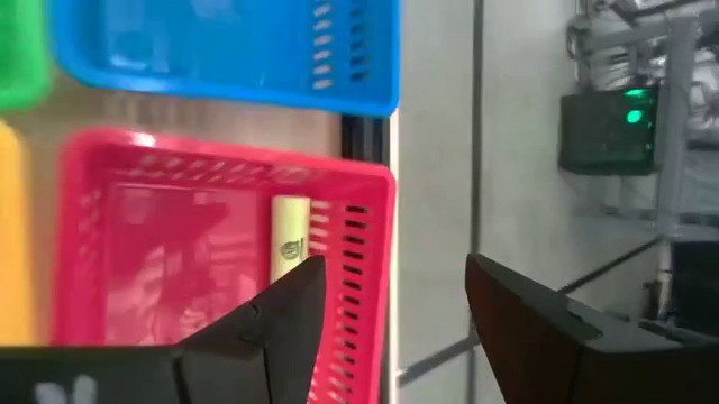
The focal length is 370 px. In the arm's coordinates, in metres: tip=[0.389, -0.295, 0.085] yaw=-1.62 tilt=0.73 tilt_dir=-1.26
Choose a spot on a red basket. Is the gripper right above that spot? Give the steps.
Red basket: pixel (147, 237)
Where the gripper would land: (268, 226)
Offset right in the picture ≈ -0.049 m
Offset up in the picture ≈ 0.001 m
Picture right, in the arm's axes = (cos(yaw), sin(yaw)) = (cos(-1.62), sin(-1.62)) = (-0.049, -0.999)
Picture up, in the arm's axes = (-sin(yaw), cos(yaw)) = (0.999, -0.049)
Move = offset right × picture right + offset up × picture up = -0.049 × (-0.049, -0.999) + 0.001 × (0.999, -0.049) = (0.003, 0.049) m
Goal = tip + move = (0.389, -0.295) + (0.003, 0.049) = (0.392, -0.246) m
Distance to move = √(0.003² + 0.049²) = 0.049 m
Lined up (within 0.02 m)? 0.049 ≥ 0.02, so no
